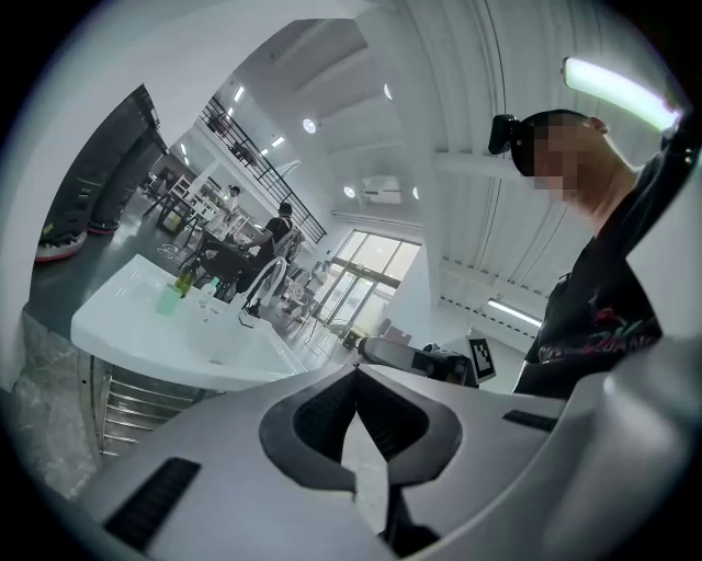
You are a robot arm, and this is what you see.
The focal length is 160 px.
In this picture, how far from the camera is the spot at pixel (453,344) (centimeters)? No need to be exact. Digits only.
20

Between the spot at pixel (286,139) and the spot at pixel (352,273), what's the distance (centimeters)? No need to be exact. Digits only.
509

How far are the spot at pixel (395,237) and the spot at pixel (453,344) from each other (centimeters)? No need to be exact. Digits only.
573

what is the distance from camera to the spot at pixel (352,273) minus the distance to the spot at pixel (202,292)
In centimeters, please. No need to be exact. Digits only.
522

